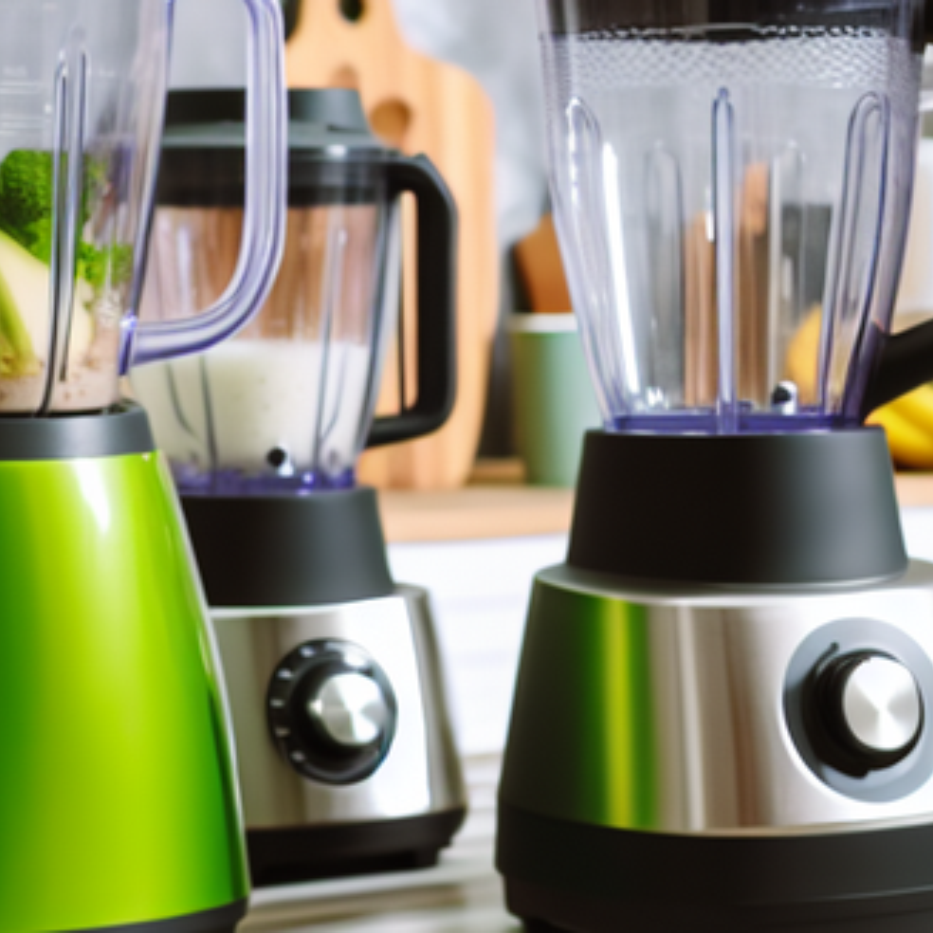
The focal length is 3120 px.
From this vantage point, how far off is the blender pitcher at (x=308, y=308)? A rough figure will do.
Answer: approximately 63 inches
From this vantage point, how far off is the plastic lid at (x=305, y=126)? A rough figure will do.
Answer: approximately 61 inches
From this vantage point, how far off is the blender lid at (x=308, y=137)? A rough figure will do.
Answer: approximately 60 inches
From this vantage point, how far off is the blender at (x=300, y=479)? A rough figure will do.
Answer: approximately 62 inches
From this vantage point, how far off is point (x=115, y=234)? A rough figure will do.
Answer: approximately 53 inches
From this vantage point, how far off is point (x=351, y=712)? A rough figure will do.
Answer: approximately 57 inches
